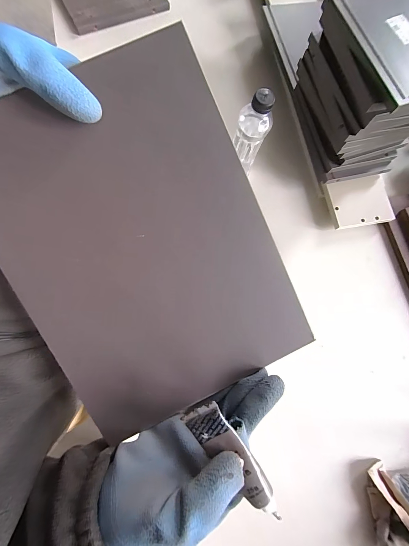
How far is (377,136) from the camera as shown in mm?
556

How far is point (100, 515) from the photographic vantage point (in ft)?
0.574

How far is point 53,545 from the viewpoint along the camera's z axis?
0.168 m

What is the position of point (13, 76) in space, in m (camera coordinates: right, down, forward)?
(-0.126, -0.129, 0.169)

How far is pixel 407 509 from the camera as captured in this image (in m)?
0.507

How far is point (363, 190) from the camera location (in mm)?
667

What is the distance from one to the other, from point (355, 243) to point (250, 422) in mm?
620

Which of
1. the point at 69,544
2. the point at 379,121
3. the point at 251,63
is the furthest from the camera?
the point at 251,63

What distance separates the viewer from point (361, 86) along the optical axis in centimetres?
53.4

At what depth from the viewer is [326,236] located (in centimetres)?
66.2

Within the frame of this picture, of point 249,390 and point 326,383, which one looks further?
point 326,383

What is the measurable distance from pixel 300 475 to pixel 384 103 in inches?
29.29

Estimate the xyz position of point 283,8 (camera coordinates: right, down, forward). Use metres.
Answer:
(0.233, -0.776, 0.752)

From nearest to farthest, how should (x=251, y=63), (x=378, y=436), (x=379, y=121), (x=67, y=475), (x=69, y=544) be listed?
(x=69, y=544) < (x=67, y=475) < (x=379, y=121) < (x=378, y=436) < (x=251, y=63)

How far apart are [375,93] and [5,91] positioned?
62.3cm

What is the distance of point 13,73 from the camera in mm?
166

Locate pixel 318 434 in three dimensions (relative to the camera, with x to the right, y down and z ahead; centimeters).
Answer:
(25.1, 35.7, 56.3)

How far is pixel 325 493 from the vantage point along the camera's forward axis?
0.530 metres

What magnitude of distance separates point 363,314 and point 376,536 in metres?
0.449

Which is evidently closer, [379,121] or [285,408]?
[379,121]

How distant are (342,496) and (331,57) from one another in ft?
3.075

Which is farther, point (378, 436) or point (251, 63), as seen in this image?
point (251, 63)

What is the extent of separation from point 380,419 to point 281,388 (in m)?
0.550
